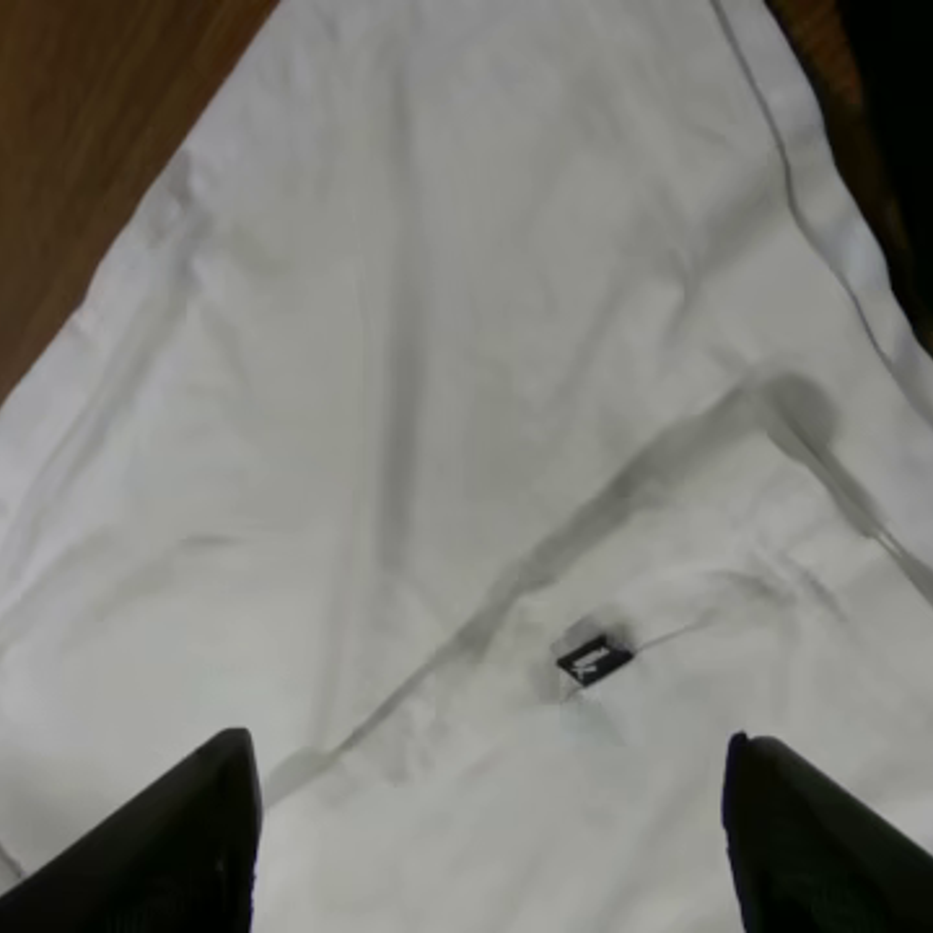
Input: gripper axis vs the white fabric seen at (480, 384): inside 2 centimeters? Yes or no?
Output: Yes.
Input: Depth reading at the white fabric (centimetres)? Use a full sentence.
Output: From the lens, the white fabric is about 22.6 centimeters away.
